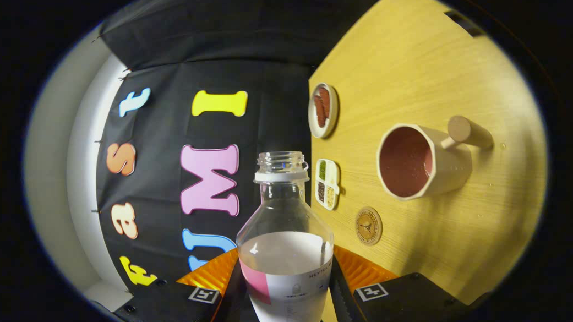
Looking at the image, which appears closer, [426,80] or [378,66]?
[426,80]

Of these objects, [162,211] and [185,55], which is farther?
[185,55]

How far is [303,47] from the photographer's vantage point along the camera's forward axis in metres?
0.790

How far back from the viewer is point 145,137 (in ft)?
2.409

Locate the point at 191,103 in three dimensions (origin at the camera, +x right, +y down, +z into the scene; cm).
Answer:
(-49.0, -35.1, 79.8)

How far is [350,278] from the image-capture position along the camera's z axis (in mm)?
79

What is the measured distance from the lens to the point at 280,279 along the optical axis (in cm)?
7.8

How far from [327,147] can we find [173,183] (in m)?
0.700

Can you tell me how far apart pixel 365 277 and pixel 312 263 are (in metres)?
0.036

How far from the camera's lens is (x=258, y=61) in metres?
0.898

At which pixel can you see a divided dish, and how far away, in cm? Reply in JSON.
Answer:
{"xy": [327, 184], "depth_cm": 55.9}

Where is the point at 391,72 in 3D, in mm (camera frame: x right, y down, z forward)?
(239, -239, 316)

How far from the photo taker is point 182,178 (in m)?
0.727

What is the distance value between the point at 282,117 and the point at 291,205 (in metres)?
0.789

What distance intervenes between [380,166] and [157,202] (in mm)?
910

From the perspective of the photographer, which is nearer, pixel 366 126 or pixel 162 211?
pixel 366 126

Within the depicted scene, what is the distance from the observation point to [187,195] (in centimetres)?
71.6

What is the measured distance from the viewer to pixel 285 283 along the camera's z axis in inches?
3.07

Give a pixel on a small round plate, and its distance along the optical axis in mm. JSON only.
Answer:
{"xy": [323, 110], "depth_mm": 639}
